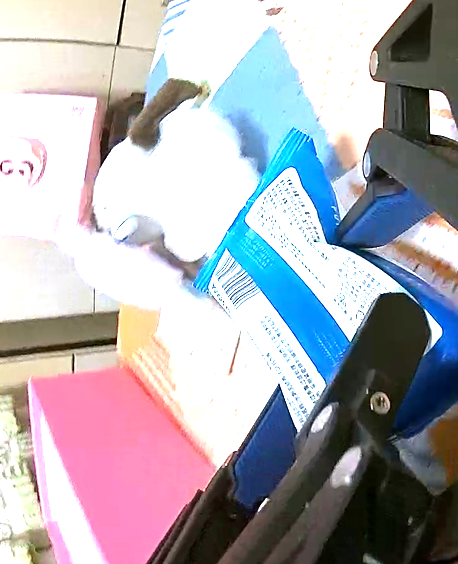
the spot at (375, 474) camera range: 0.064 meters.
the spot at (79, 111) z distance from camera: 0.874 meters.
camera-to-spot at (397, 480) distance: 0.064 meters.
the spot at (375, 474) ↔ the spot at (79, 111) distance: 0.953 meters.
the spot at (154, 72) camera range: 0.418 meters.
